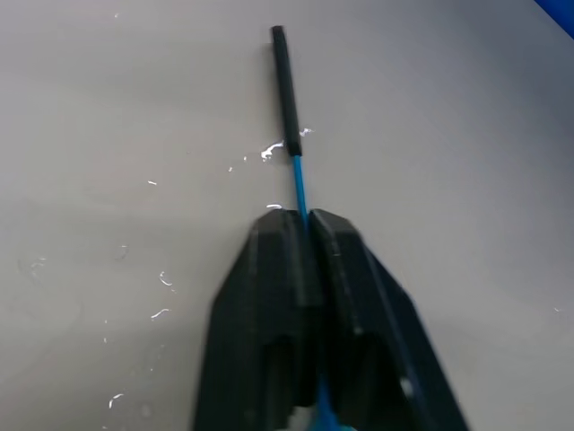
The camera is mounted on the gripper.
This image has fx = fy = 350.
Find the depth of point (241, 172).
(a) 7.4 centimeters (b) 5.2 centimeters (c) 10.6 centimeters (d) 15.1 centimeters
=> c
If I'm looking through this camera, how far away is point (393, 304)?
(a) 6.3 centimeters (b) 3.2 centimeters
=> a
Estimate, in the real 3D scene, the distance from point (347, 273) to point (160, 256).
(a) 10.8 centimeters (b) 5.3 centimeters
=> b
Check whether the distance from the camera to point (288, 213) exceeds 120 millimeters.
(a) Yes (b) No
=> b
